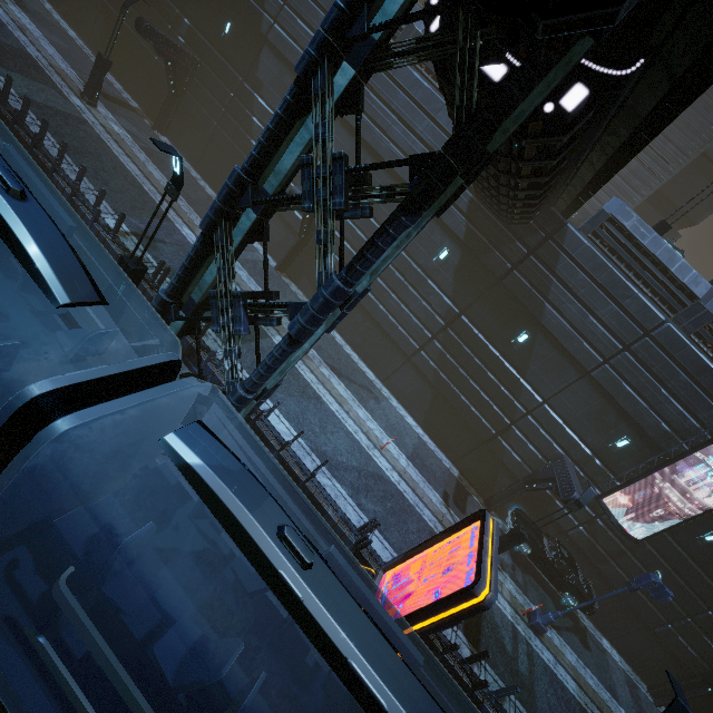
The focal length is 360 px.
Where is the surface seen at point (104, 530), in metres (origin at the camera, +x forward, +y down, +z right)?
(4.45, 2.18, -3.15)

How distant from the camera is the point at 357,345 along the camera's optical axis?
824 inches

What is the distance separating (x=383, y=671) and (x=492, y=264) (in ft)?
55.1

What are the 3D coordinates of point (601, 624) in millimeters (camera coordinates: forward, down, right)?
(18812, 14139, 12904)

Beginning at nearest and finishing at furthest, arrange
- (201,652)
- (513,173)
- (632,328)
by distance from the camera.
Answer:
(201,652)
(513,173)
(632,328)

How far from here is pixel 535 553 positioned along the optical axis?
16797 millimetres

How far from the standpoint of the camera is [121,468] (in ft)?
18.3

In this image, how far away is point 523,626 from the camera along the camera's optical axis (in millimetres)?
14586

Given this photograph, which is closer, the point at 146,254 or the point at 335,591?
the point at 335,591

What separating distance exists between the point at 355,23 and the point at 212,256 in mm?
4476

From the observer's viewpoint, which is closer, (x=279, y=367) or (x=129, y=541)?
(x=129, y=541)

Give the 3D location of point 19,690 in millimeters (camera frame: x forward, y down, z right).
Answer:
(3877, 3629, -3665)

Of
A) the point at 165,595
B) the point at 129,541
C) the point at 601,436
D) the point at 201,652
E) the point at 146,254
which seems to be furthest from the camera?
the point at 601,436

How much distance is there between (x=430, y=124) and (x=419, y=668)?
21092 millimetres

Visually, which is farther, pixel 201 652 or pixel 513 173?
pixel 513 173

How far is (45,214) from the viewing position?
14.6 feet

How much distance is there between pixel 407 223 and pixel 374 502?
11.0m

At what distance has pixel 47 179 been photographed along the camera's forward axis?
12211 millimetres

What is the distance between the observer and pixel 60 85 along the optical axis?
18000 mm

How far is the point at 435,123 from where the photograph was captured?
1708cm

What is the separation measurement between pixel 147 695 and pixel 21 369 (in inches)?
183

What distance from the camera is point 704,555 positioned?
16.4 m

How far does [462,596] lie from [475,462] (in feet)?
46.7
